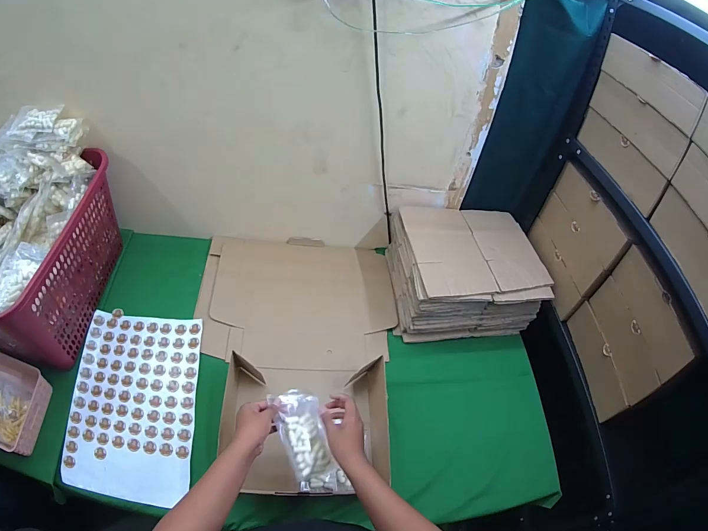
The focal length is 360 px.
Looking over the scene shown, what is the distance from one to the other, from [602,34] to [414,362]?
0.918m

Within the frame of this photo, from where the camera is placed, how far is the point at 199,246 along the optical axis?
3.230ft

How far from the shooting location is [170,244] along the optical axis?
0.964 m

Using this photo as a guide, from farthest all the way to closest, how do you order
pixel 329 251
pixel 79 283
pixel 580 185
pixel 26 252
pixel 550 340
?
pixel 329 251 > pixel 550 340 > pixel 580 185 > pixel 79 283 > pixel 26 252

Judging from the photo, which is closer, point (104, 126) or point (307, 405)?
point (307, 405)

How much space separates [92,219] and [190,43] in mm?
471

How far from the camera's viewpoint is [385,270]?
105.9 centimetres

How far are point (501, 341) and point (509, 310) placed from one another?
105mm

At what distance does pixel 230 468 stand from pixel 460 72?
0.874 metres

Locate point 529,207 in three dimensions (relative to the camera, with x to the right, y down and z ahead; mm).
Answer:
(520, -153, 967)

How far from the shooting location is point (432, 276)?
832mm

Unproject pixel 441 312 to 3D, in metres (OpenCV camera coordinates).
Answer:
(0.213, 0.116, 0.860)

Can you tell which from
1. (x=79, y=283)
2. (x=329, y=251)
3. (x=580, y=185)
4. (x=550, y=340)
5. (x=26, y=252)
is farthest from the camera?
(x=329, y=251)

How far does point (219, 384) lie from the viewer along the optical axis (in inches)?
29.26

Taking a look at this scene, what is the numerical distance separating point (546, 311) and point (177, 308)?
991 mm

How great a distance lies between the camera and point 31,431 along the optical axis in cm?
50.8

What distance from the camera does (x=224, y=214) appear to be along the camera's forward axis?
964 millimetres

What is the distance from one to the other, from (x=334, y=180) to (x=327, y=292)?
11.56 inches

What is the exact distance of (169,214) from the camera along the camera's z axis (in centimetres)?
94.3

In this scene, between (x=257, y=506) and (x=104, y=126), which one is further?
(x=104, y=126)

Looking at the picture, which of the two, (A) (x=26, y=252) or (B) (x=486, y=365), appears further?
(B) (x=486, y=365)

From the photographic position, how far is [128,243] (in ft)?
3.007

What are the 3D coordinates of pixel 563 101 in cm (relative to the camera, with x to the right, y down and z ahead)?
(53.4, -37.7, 72.0)
